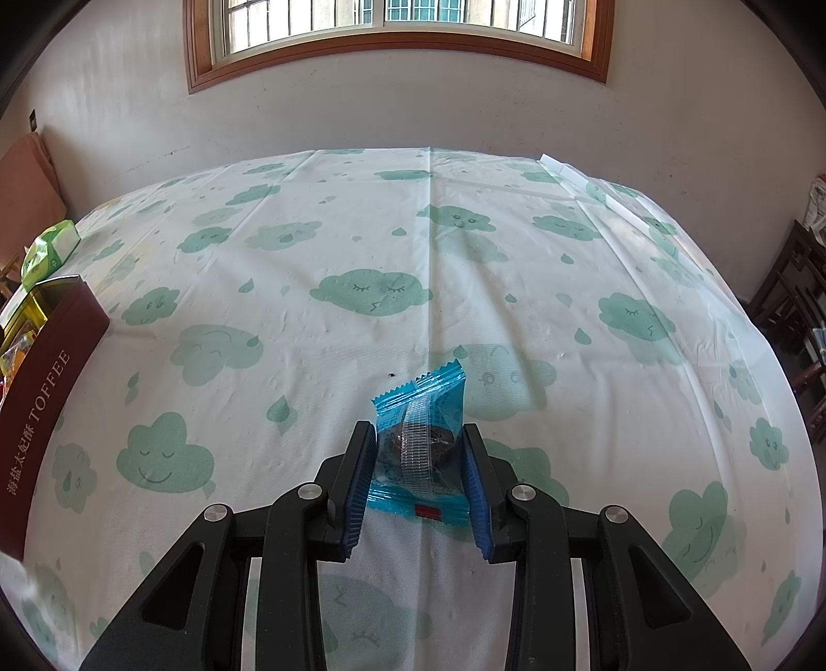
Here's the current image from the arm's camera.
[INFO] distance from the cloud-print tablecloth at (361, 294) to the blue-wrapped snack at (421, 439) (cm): 11.2
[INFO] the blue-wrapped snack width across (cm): 2.8
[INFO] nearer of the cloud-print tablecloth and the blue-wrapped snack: blue-wrapped snack
